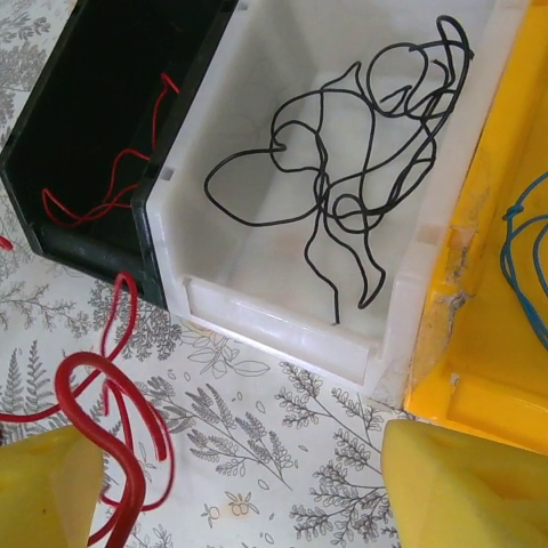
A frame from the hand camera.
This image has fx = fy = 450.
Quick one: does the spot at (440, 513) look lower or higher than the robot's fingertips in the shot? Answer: Lower.
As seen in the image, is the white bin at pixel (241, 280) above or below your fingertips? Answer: Above.
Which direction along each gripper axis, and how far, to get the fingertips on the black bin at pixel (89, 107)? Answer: Left 0.094 m, up 0.048 m and forward 0.235 m.
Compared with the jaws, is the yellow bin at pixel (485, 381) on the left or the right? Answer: Right.
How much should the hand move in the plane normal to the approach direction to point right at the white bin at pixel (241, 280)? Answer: Right 0.003 m and down 0.038 m.
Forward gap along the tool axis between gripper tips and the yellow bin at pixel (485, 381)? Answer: About 0.053 m.
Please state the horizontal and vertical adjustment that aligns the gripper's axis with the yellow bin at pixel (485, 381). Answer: Right 0.086 m and down 0.027 m.
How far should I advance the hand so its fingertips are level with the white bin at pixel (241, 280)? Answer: About 0.157 m.
